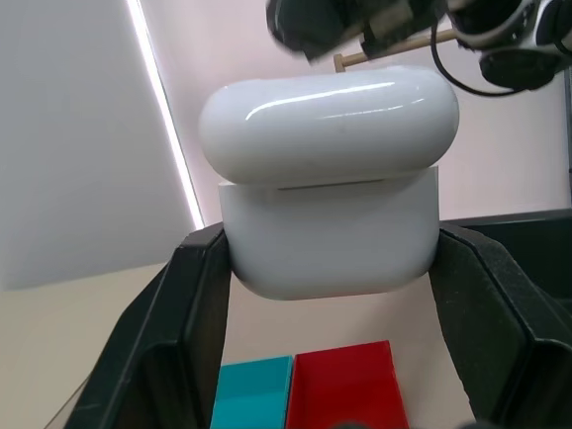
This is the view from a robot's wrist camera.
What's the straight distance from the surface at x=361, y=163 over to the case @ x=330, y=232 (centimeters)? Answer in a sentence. The direct distance between the surface at x=361, y=163 and the case @ x=330, y=232 works out to 1.8 centimeters.
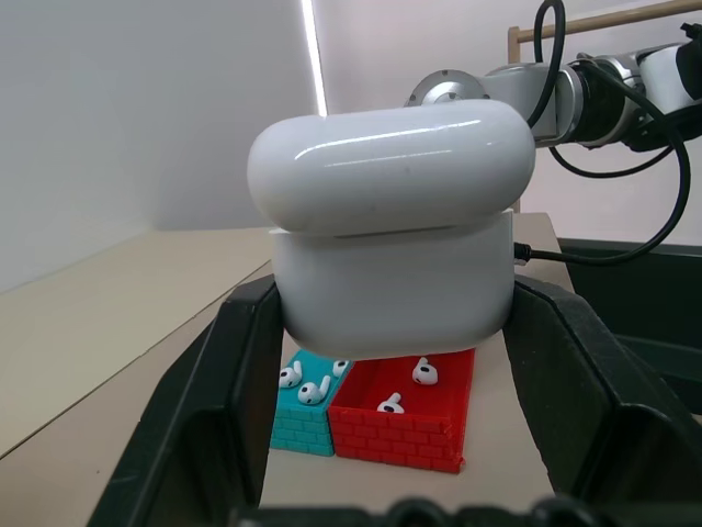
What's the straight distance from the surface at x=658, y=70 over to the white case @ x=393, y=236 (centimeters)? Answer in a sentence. The direct distance between the surface at x=658, y=70 and the white case @ x=393, y=236 works out to 31.5 centimeters.
